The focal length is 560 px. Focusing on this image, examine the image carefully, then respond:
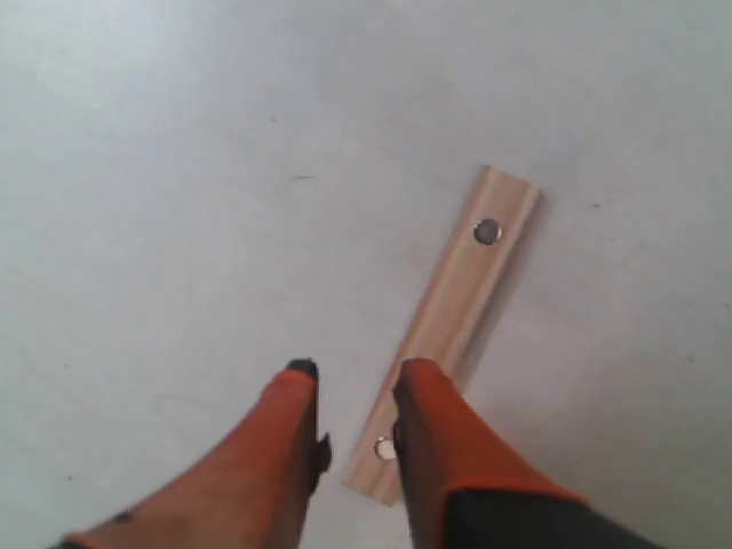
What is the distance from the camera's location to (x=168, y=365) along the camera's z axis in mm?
184

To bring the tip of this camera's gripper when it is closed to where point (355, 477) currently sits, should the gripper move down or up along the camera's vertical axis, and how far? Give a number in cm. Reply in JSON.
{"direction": "down", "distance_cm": 3.9}

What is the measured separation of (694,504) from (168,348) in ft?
0.560

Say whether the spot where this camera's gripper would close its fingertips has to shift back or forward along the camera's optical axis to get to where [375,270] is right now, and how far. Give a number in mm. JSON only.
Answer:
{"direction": "forward", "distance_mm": 52}

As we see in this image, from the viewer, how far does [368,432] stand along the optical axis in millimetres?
177

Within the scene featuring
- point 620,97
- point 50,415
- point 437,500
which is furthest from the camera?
point 50,415

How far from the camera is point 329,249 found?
0.568ft

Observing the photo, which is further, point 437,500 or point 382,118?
point 382,118

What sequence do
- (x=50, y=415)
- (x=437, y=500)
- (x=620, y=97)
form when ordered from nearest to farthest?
(x=437, y=500) → (x=620, y=97) → (x=50, y=415)

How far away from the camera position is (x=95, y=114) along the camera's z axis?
0.574 feet

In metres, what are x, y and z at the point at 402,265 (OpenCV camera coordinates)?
(0.012, 0.004, 0.171)

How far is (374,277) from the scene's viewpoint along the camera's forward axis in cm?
17.3

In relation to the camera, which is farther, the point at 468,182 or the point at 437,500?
the point at 468,182

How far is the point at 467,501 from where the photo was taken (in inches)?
2.75

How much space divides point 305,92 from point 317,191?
29 mm

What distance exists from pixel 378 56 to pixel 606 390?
120 mm

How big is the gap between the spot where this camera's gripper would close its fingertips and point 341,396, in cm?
6.1

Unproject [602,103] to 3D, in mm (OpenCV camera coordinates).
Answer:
(67, -42, 160)

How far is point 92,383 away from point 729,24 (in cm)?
21.9

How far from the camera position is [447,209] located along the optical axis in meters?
0.168

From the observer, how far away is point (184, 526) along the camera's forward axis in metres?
0.061

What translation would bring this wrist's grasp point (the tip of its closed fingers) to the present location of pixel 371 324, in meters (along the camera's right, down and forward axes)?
(0.003, -0.009, 0.055)

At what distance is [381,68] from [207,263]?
0.263 ft

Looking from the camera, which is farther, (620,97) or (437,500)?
(620,97)

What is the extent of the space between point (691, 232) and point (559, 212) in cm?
3.7

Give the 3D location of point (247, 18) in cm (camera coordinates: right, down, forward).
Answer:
(-3.4, -6.8, 16.6)

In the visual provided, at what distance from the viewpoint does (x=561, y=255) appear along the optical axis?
16.7cm
